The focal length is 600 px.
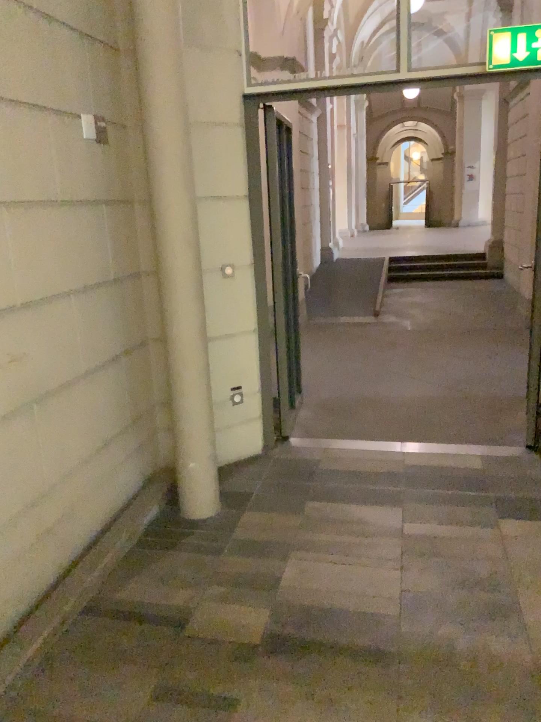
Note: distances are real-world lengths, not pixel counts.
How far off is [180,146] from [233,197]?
68 centimetres

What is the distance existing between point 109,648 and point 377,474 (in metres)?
1.82

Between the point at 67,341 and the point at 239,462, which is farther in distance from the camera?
the point at 239,462

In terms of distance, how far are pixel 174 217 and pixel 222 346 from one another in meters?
0.98

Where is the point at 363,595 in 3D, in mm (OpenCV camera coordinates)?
(384, 986, 2455)

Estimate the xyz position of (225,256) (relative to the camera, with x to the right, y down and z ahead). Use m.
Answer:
(-0.25, -0.56, 3.49)

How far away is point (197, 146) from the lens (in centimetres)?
330

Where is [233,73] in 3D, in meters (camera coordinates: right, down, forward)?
(-0.20, -1.57, 3.38)

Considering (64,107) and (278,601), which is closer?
(278,601)

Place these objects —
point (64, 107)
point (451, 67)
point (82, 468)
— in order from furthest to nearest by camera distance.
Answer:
point (451, 67), point (82, 468), point (64, 107)

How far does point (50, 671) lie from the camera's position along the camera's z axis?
212 cm

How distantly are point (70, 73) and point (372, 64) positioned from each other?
5.28 ft

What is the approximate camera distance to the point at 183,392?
9.84 feet

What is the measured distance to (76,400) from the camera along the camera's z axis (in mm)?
2799

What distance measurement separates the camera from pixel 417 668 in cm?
206

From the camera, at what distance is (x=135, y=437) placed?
137 inches

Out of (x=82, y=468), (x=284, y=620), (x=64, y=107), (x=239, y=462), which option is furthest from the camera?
(x=239, y=462)

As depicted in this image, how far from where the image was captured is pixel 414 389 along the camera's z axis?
489 cm

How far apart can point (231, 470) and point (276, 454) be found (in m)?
0.36

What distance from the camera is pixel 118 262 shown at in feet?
10.5

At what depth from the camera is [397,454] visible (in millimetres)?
3746

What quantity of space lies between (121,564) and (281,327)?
1.84 m

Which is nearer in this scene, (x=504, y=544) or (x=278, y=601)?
(x=278, y=601)
